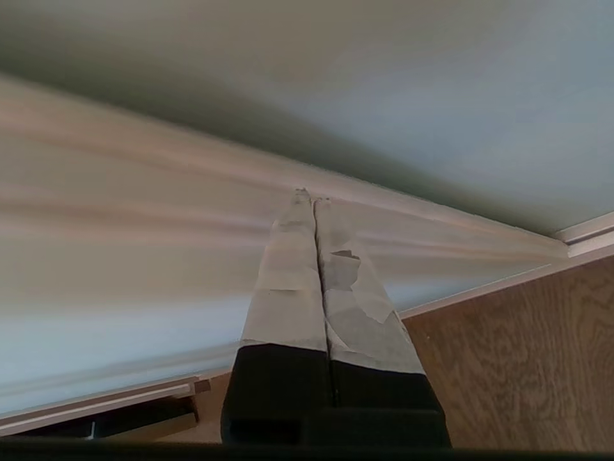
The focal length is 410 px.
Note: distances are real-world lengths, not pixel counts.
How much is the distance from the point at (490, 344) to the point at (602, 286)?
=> 206 mm
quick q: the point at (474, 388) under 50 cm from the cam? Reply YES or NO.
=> NO
